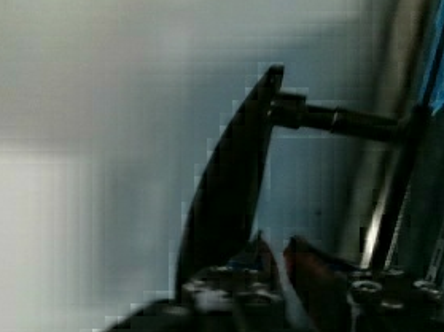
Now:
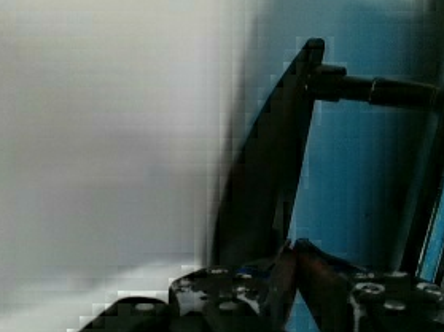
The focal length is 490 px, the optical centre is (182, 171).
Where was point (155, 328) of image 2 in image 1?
on the gripper
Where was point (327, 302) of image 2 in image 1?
on the gripper
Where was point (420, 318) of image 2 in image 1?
on the gripper
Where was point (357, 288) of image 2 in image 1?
on the gripper
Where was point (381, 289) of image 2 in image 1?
on the gripper
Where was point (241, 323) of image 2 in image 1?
on the gripper
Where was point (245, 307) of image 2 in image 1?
on the gripper
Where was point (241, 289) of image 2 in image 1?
on the gripper
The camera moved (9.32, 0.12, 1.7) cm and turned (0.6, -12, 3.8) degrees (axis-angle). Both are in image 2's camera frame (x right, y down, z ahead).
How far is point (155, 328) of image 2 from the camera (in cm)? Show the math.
Match in image 1: it moves with the camera, so can't triangulate
Depth: about 10.1 cm
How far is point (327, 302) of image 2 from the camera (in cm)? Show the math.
Match in image 1: it moves with the camera, so can't triangulate
Depth: about 14.0 cm
